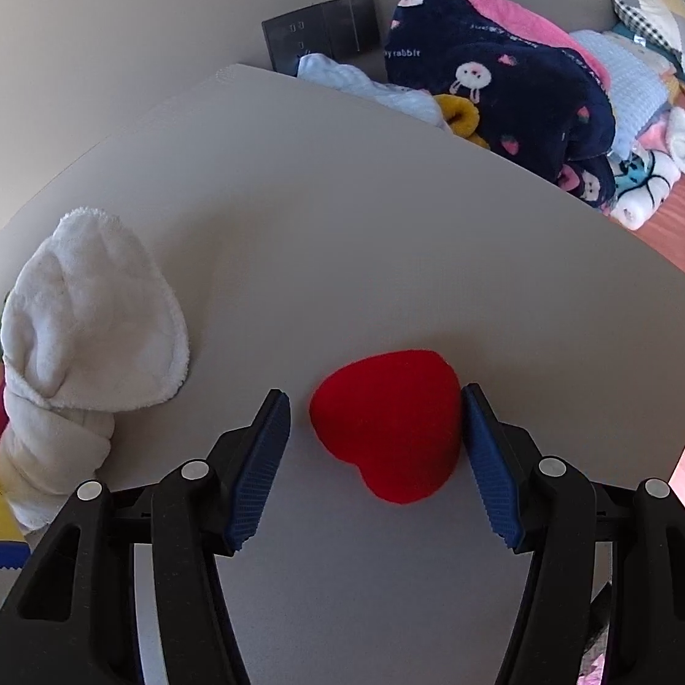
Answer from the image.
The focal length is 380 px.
| distance between the white towel at <94, 339> and the red plush heart at <388, 414> | 0.107 m |
| the red plush heart_width | 0.043 m |
| the white towel at <94, 339> z-depth | 0.109 m |
